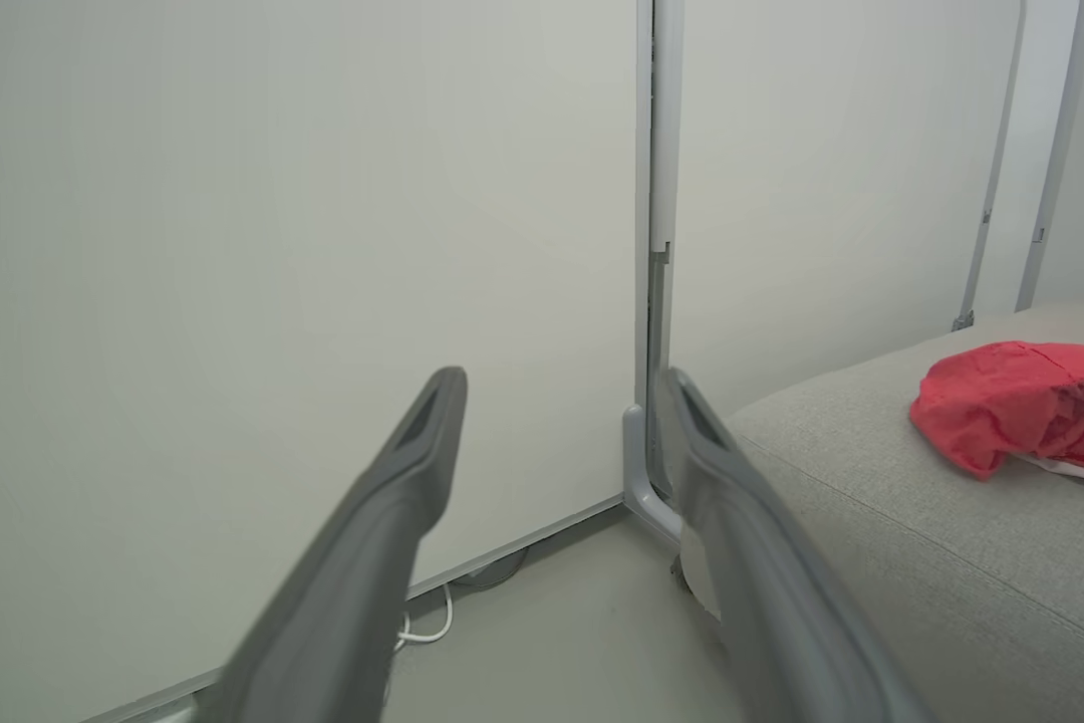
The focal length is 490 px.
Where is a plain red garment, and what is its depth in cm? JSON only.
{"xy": [1046, 400], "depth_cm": 33.8}
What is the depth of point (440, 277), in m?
0.588
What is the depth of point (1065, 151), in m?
1.111
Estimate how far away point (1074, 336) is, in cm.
66.9
